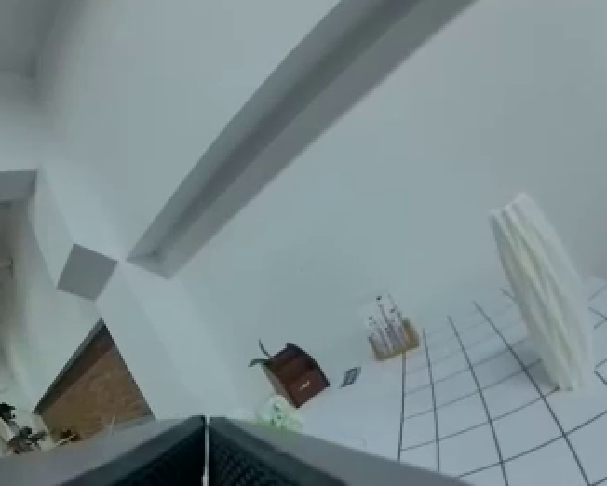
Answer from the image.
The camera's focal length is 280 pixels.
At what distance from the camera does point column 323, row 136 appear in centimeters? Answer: It's roughly 82.0cm from the lens.
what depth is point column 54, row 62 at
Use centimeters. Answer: It's 106.4cm away.
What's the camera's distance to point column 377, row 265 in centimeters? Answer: Approximately 81.5cm.
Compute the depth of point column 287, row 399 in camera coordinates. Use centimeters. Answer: Somewhere near 63.4cm.
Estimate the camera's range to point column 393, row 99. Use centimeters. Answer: Somewhere near 73.9cm.
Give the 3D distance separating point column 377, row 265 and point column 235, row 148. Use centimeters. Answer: They're about 55.6cm apart.
